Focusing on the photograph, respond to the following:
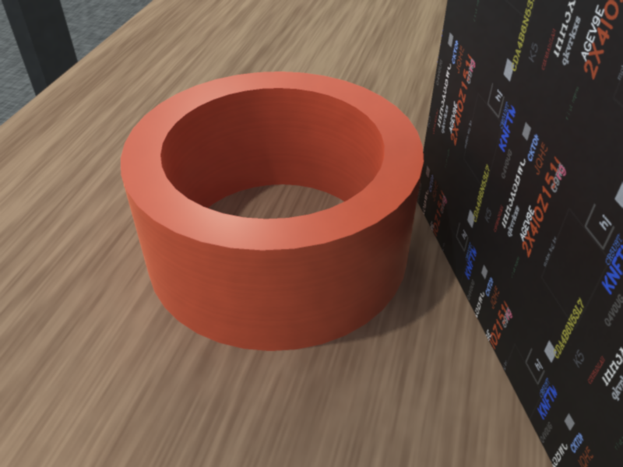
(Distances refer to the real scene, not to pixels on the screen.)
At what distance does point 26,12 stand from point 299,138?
1364mm

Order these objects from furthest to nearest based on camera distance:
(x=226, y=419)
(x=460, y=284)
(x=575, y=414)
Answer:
1. (x=460, y=284)
2. (x=226, y=419)
3. (x=575, y=414)

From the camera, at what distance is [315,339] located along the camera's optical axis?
0.20 m

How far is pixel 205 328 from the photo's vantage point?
199 mm

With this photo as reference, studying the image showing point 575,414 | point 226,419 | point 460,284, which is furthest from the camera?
point 460,284

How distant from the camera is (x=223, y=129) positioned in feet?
0.77

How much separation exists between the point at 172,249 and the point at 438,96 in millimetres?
110

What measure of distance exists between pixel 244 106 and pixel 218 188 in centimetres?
3.8

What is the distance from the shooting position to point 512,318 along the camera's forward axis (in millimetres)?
181

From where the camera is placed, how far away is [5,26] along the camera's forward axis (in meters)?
2.13

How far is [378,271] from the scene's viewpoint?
0.19m

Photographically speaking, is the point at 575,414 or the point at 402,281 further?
the point at 402,281

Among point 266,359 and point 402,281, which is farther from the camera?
point 402,281

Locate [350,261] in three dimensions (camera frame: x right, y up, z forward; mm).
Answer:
(12, -8, 178)

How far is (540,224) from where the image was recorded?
15.8 centimetres

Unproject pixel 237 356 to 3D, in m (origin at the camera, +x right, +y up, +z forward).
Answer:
(-0.025, -0.041, 0.197)

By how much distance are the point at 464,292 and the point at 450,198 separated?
3.4 cm

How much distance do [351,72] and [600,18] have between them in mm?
221

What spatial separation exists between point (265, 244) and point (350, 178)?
8.6 centimetres

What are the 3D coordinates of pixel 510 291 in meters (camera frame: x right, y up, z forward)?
(0.061, -0.018, 0.180)

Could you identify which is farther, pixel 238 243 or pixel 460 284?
pixel 460 284

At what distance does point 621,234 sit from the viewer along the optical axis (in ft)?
0.41

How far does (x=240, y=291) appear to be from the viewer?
0.586ft
